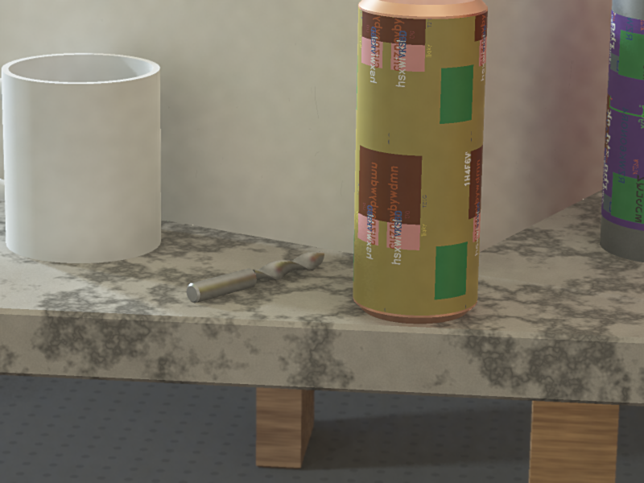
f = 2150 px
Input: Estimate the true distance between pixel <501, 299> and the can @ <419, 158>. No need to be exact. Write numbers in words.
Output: Nine centimetres
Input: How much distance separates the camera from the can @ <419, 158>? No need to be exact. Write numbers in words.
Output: Eighty-seven centimetres
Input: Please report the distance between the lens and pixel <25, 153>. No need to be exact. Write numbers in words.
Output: Ninety-seven centimetres
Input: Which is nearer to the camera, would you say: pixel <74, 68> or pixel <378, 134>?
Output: Pixel <378, 134>
